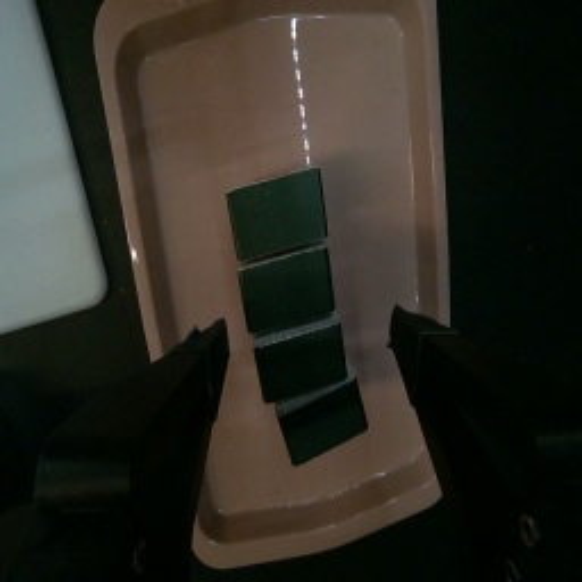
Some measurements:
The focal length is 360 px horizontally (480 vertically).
Prompt: Judge whether the pink tray near [273, 92] lies more than 0.089 m away from the camera. True or false?
Response: true

Prompt: Depth estimate for the surface at [23, 171], please. Measure in m.
Response: 0.16 m

Prompt: Can you tell how far the surface at [314, 19] is from the camera, in m?
Response: 0.17 m

